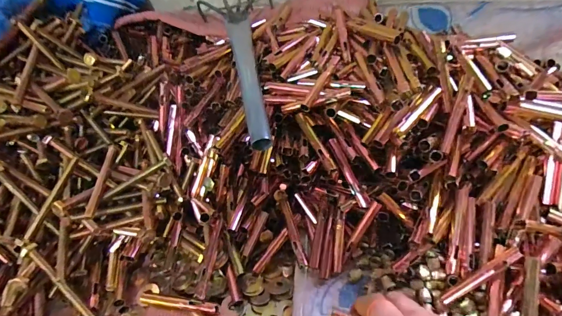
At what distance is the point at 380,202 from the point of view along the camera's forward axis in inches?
12.95

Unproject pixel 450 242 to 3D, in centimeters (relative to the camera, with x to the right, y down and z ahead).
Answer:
(16.8, 8.4, 31.9)

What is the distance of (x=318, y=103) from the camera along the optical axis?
37.5 centimetres

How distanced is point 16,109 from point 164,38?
21.5 centimetres

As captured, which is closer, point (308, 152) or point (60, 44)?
point (308, 152)

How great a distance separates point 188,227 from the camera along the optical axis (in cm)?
41.8

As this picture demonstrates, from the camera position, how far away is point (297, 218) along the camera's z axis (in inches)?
15.42

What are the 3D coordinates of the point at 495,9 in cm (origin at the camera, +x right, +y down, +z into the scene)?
(33.1, -22.9, 49.6)

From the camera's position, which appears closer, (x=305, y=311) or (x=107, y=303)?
(x=305, y=311)

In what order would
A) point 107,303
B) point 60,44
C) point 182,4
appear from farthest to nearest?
point 182,4
point 60,44
point 107,303

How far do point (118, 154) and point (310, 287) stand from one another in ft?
0.912

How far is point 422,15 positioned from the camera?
1.727 ft

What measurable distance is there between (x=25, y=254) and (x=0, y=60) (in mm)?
241

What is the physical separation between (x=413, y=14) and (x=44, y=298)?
0.637 m

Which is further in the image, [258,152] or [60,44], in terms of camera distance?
[60,44]

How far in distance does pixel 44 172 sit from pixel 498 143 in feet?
1.701

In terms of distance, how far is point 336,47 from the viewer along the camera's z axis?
0.403m

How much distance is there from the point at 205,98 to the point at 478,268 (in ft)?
1.164

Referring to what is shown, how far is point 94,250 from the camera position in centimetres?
37.9

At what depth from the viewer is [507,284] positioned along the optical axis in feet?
0.962

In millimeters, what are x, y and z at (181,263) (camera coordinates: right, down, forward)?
(-120, 127, 387)

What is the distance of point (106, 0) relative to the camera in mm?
485

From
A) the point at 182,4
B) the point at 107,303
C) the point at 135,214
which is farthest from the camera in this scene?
the point at 182,4
